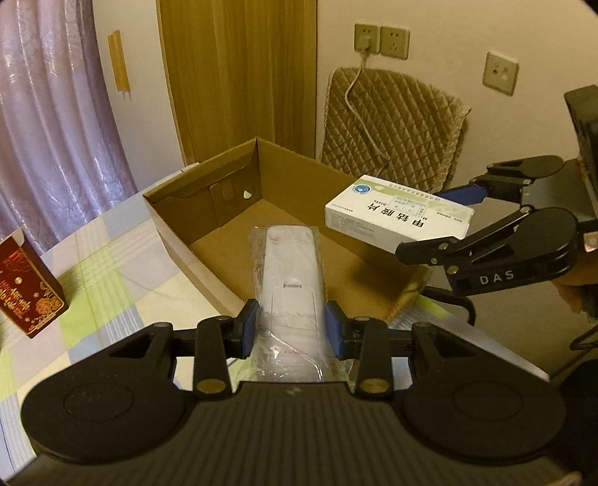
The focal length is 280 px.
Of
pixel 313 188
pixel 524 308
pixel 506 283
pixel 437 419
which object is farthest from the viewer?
pixel 524 308

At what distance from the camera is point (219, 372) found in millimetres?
66

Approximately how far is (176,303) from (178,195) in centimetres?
15.6

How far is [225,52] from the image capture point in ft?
1.806

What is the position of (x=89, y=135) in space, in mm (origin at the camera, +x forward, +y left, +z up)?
(1014, 989, 497)

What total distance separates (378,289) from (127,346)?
356mm

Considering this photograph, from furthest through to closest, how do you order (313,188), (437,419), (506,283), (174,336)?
(313,188) > (506,283) > (174,336) > (437,419)

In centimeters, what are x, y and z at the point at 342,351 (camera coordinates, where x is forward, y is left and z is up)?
(10.1, -1.9, -4.4)

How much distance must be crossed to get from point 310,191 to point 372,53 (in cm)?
54.5

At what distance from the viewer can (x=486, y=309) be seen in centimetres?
77.4

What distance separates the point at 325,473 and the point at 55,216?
5.311ft

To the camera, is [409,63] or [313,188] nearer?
[313,188]

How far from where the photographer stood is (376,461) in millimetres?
37

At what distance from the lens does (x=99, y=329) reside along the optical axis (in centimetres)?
32.7

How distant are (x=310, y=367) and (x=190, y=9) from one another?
675 mm

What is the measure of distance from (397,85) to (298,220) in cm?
47.1

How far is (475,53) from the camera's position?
44.8cm

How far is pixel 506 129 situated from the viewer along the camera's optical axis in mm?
498

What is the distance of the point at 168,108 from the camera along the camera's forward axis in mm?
566

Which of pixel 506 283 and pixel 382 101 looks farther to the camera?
pixel 382 101

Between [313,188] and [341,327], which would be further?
[313,188]

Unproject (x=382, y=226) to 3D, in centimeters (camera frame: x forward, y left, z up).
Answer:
(21.1, -7.0, 0.9)

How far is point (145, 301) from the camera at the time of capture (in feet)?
1.218
